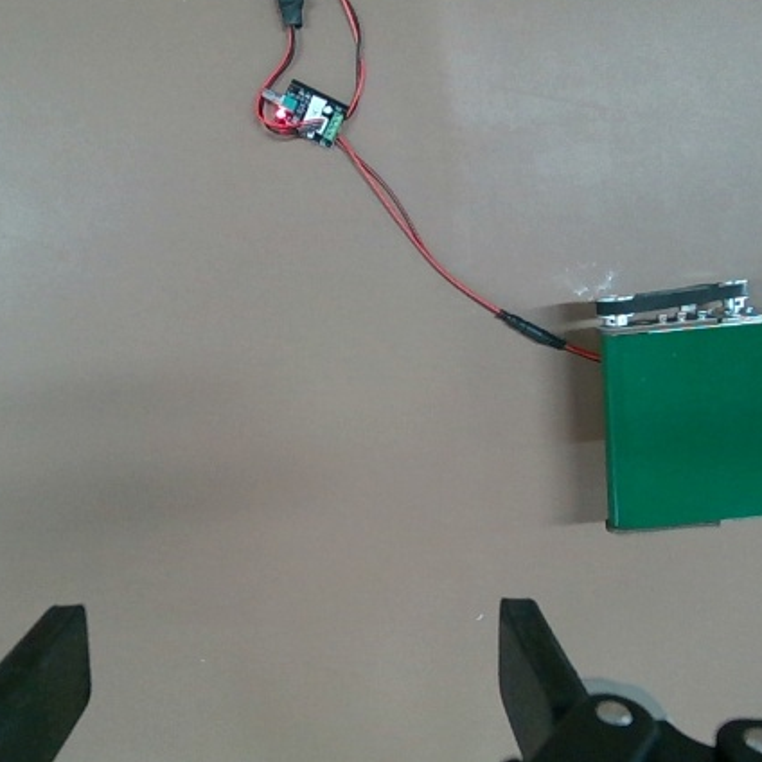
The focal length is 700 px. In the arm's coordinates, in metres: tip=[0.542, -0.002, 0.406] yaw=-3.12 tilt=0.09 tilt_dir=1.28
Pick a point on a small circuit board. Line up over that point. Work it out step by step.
Small circuit board: at (313, 112)
Where the gripper would land: (343, 342)
Gap right in the image ≈ -0.019 m
Gap up in the image ≈ 0.180 m
Image right, in the arm's axes = (cos(yaw), sin(yaw)) = (cos(-3.12), sin(-3.12)) = (-1.000, -0.022)
Image up, in the arm's axes = (-sin(yaw), cos(yaw)) = (0.022, -1.000)
Move = gap right × image right + gap up × image up = -0.019 × (-1.000, -0.022) + 0.180 × (0.022, -1.000) = (0.023, -0.180) m
Goal = tip + move = (0.542, -0.002) + (0.023, -0.180) = (0.565, -0.182) m
Length of the move = √(0.023² + (-0.180)²) = 0.181 m
Lined up already (within 0.02 m)? 0.181 ≥ 0.02, so no
